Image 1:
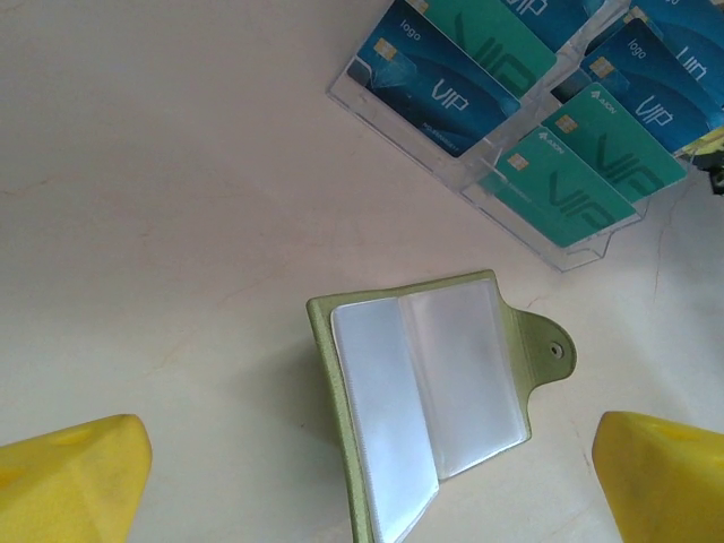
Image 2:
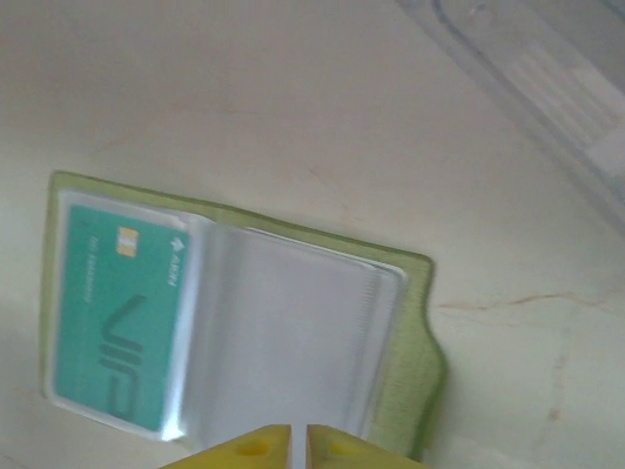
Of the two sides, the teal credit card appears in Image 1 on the right.
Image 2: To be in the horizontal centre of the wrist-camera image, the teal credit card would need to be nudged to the right.
